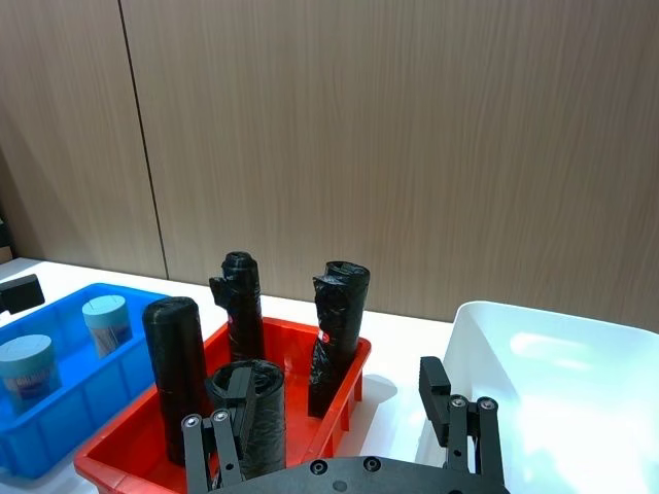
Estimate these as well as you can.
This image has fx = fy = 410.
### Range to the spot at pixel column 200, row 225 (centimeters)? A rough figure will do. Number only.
69

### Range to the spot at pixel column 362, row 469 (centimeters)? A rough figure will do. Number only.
10

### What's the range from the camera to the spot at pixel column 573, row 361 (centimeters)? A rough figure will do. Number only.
42

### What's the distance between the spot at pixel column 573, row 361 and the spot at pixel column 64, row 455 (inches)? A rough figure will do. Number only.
20

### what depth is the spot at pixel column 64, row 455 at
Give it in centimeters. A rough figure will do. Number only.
39

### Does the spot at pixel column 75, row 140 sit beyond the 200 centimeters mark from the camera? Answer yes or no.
no

